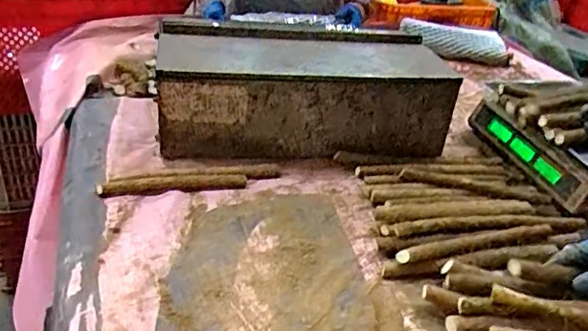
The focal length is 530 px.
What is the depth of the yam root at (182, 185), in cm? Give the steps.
Opposite edges: (96, 190), (247, 178)
True span ~ 23.5 cm
Span in the image = sqrt((247 - 96)**2 + (190 - 178)**2) = 151 px
Distance from the camera = focal length * true span / span in the image = 530 * 23.5 / 151 = 82.5 cm
